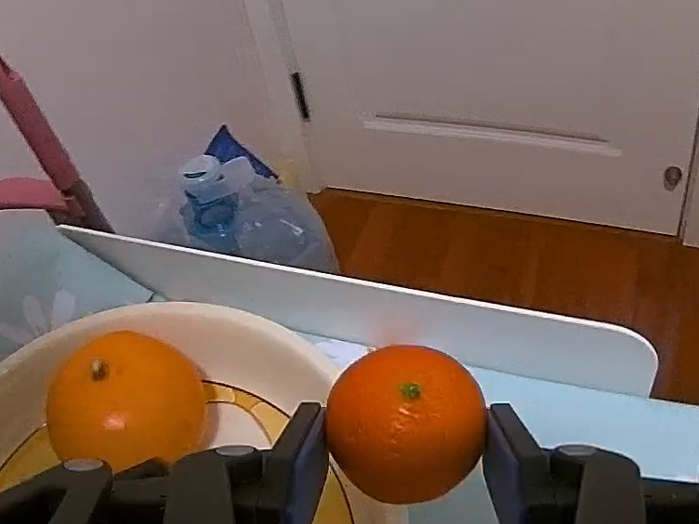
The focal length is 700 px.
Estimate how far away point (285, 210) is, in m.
0.917
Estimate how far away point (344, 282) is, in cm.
25.7
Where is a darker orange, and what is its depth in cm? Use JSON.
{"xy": [407, 424], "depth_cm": 12.6}
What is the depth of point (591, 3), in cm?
101.5
